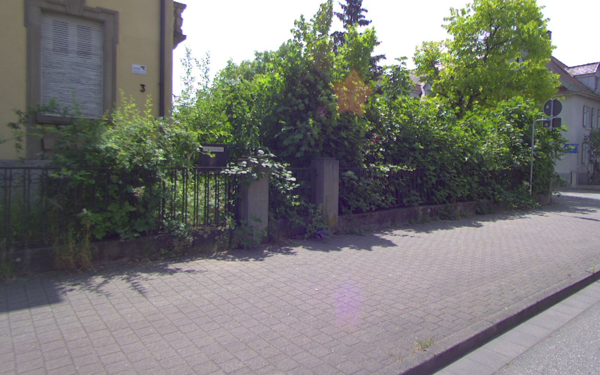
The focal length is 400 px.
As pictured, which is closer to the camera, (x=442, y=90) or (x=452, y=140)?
(x=452, y=140)

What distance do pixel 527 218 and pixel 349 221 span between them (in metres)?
5.75

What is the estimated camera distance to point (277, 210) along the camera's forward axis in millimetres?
7279

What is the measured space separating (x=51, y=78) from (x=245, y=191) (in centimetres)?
480

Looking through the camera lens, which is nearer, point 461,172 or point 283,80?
point 283,80

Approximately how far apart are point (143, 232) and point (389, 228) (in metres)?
4.91

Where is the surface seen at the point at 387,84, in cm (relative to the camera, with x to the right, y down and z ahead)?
(253, -284, 1118)

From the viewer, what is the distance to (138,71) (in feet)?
29.2

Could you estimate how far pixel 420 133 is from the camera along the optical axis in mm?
10366

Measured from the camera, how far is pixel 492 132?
1364 cm

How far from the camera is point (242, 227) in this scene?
6.59 meters

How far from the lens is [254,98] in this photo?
1035cm

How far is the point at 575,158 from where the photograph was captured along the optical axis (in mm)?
27773

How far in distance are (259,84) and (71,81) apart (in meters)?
3.83

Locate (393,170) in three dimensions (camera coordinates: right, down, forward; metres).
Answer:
(2.21, -0.38, 9.30)

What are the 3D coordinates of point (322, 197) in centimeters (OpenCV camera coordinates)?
(45, 18, 782)

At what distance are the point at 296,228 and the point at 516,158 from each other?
1000 cm

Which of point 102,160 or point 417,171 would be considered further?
point 417,171

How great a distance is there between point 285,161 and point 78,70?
15.3ft

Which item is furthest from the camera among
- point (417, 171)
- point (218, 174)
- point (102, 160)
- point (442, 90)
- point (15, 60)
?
point (442, 90)

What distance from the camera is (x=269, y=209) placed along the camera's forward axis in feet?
23.6

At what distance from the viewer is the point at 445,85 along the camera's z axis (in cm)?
2308

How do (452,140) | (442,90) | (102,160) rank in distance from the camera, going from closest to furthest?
(102,160), (452,140), (442,90)
